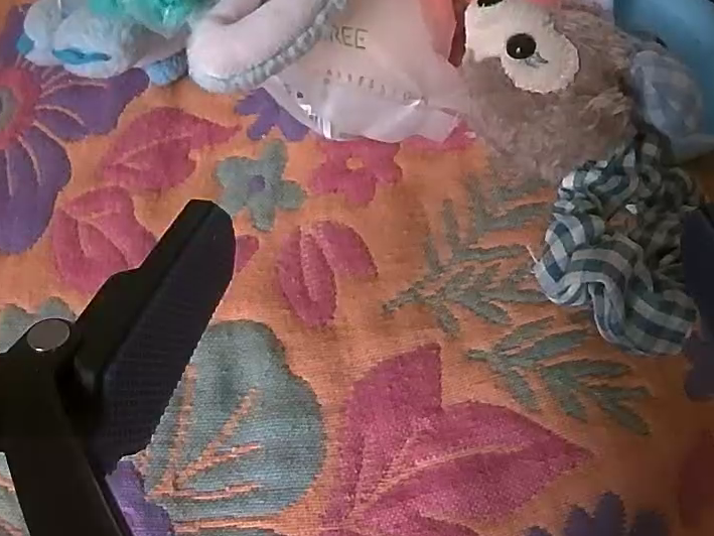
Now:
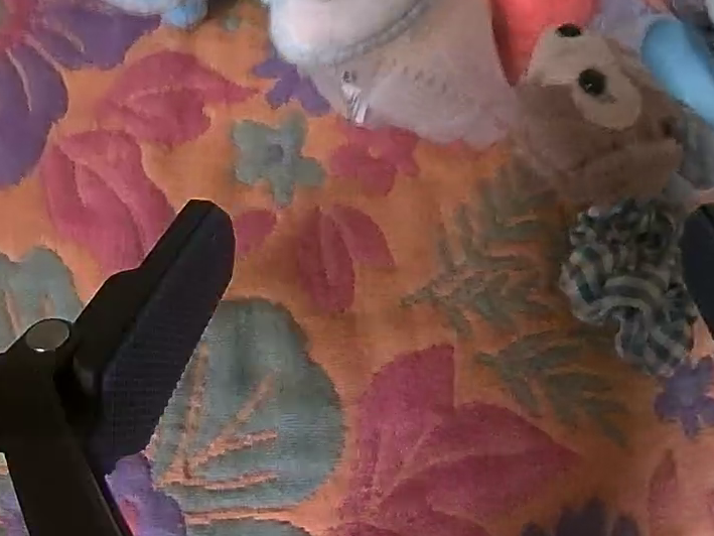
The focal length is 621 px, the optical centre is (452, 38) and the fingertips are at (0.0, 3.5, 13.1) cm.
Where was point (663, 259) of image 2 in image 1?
[657, 222]
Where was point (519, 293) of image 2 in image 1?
[511, 283]
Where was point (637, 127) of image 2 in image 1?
[574, 85]
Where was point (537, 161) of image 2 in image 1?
[488, 142]
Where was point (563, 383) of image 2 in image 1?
[566, 373]
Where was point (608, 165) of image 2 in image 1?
[545, 132]
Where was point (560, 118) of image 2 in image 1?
[497, 92]
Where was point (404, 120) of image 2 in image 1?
[356, 127]
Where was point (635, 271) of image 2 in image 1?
[605, 241]
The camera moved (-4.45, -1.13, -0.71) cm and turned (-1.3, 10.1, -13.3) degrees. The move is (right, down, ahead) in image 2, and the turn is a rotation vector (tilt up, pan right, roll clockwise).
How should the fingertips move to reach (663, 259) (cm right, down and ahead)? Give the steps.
Match in image 1: (657, 222)
Lens distortion: large, but it mostly cancels out here
With the camera's turn undone = (657, 222) rotated by (1.3, -10.1, 13.3) degrees = (498, 229)
Shift in x = 498 - 663 = -165 px
Pixels from centre = 498 - 452 = 46 px
Depth = (focal length · move right - pixels from centre · move ahead) / shift = (621 · (-4.45) - 46 · (-0.71)) / (-165) = (-2763.45 - (-32.66)) / (-165) = -2730.79 / (-165) = 16.6 cm
Right of the camera ≈ 6.1 cm
Down from the camera ≈ 6.4 cm
Offset = (right, down, depth) - fingertips = (6.1, 6.4, 16.6) - (0.0, 3.5, 13.1) = (6.1, 2.9, 3.5) cm
Between the fingers? no
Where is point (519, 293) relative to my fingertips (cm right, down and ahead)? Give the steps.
Match in image 1: (511, 283)
Lens distortion: large, but it mostly cancels out here
With the camera's turn undone = (511, 283) rotated by (1.3, -10.1, 13.3) degrees = (346, 263)
Shift in x = 346 - 519 = -173 px
Pixels from centre = 346 - 452 = -106 px
Depth = (focal length · move right - pixels from centre · move ahead) / shift = (621 · (-4.45) - (-106) · (-0.71)) / (-173) = (-2763.45 - 75.26) / (-173) = -2838.71 / (-173) = 16.4 cm
Right of the camera ≈ 1.9 cm
Down from the camera ≈ 7.2 cm
Offset = (right, down, depth) - fingertips = (1.9, 7.2, 16.4) - (0.0, 3.5, 13.1) = (1.9, 3.7, 3.3) cm
Between the fingers? no
